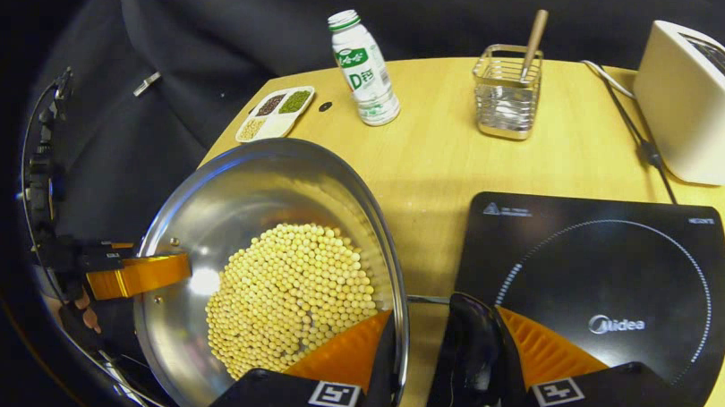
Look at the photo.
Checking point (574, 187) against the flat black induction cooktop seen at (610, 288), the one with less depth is the flat black induction cooktop seen at (610, 288).
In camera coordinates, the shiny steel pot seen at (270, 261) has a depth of 0.237 m.
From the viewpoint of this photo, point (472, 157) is 0.347 m away.
